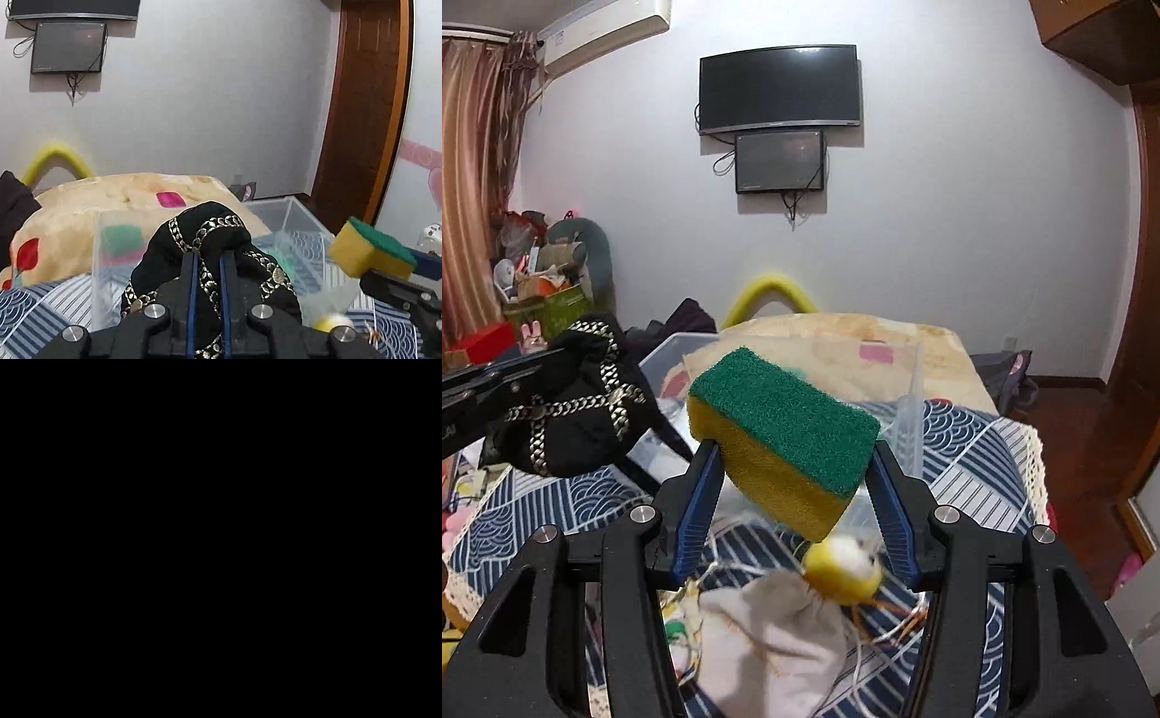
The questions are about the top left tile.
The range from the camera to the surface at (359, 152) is 1.9 m.
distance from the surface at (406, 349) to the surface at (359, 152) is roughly 2.0 m
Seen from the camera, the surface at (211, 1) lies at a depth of 1.4 m.
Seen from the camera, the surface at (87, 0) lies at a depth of 1.0 m.
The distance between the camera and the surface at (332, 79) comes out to 2.1 m.
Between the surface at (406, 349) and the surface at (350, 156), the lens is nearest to the surface at (406, 349).
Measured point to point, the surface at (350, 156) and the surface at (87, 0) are 2.2 m apart.
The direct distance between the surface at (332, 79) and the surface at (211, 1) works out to 1.3 m.
